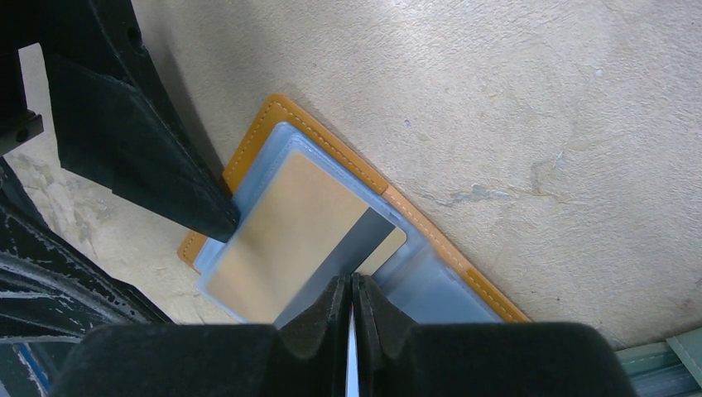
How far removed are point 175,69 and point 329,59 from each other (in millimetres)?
75

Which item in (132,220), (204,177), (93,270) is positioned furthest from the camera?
(132,220)

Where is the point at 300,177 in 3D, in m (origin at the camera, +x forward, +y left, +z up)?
(0.146, 0.023, 0.010)

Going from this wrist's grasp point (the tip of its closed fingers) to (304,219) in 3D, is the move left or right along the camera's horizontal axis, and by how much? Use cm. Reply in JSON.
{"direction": "left", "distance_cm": 2.0}

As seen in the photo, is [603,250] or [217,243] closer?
[603,250]

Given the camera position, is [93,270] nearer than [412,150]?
Yes

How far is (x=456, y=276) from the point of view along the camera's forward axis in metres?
0.139

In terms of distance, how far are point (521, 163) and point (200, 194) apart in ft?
0.404

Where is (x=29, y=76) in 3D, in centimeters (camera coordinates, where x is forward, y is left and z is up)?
(19.0, 17.5, 6.7)

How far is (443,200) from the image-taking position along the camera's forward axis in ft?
0.446

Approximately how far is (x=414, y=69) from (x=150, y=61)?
0.318 ft

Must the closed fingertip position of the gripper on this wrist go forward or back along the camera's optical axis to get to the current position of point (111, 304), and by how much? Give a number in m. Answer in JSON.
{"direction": "back", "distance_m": 0.048}

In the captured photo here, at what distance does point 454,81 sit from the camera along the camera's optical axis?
12.4cm

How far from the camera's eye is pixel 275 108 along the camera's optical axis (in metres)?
0.147

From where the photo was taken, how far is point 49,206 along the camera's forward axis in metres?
0.216

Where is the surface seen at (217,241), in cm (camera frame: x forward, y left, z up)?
(17.4, 6.8, -1.9)

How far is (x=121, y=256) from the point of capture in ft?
0.676

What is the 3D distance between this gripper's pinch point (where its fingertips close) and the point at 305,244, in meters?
0.028

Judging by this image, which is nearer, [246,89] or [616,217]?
[616,217]

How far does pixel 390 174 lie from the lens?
0.459ft

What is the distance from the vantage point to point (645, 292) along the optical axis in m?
0.121

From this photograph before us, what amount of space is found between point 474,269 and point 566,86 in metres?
0.071

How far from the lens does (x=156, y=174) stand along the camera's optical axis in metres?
0.144

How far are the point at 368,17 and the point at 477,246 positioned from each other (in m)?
0.093

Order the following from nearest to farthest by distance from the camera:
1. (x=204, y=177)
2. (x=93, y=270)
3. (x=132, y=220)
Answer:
(x=93, y=270), (x=204, y=177), (x=132, y=220)

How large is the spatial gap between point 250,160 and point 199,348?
129 millimetres

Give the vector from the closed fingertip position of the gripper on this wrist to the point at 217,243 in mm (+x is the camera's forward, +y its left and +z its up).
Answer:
(28, 66, 16)
